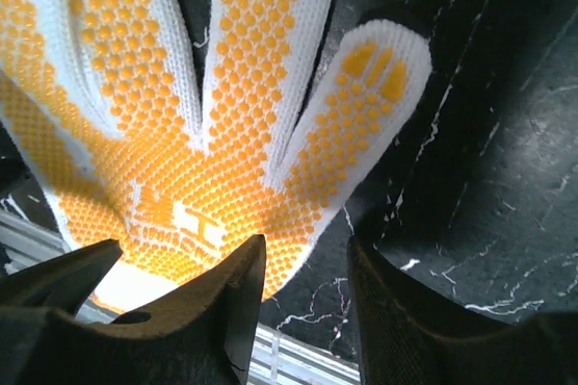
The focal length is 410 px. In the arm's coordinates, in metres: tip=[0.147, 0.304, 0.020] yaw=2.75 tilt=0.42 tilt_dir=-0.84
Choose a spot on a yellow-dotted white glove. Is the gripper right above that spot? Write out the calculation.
Yellow-dotted white glove: at (87, 76)
Where the gripper would land: (308, 242)
Gap right in the image ≈ -0.066 m
Gap up in the image ≈ 0.059 m
Image right, in the arm's axes = (cos(yaw), sin(yaw)) = (cos(2.75), sin(2.75)) = (-0.924, 0.382)
Image up, in the arm's axes = (-sin(yaw), cos(yaw)) = (-0.382, -0.924)
Move = gap right · image right + gap up · image up = -0.066 · (-0.924, 0.382) + 0.059 · (-0.382, -0.924) = (0.038, -0.080) m
New position = tip + move = (0.147, 0.304) + (0.038, -0.080) = (0.185, 0.224) m
Length of the move = √(0.038² + (-0.080)²) = 0.089 m
Lined up (within 0.02 m)? 0.089 ≥ 0.02, so no
